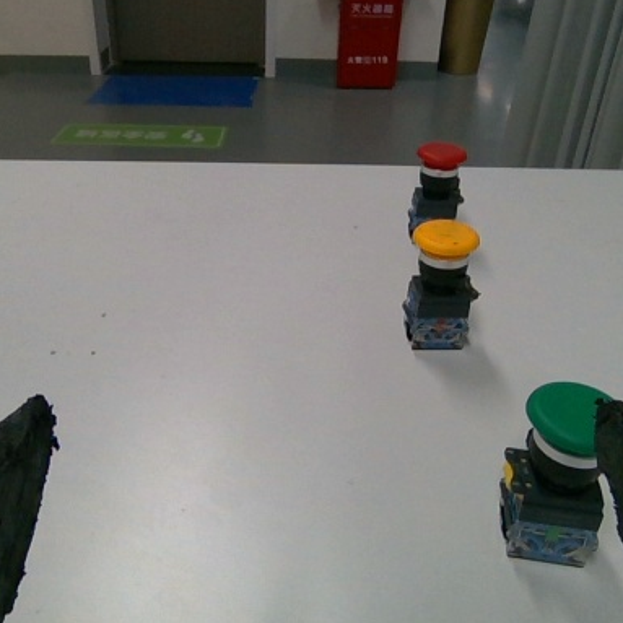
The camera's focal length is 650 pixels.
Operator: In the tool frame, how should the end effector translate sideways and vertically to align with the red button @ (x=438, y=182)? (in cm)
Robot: right: 12.6 centimetres, down: 11.7 centimetres
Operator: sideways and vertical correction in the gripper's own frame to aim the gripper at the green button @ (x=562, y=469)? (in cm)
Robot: right: 10.3 centimetres, down: 11.2 centimetres
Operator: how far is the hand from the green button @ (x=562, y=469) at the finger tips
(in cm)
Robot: about 17.9 centimetres
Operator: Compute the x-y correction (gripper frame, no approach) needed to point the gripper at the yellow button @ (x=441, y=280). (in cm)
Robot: right: 9.5 centimetres, down: 12.0 centimetres
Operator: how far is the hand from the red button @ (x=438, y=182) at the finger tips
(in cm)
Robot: about 42.1 centimetres
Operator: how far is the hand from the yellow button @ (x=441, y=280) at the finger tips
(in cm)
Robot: about 28.7 centimetres
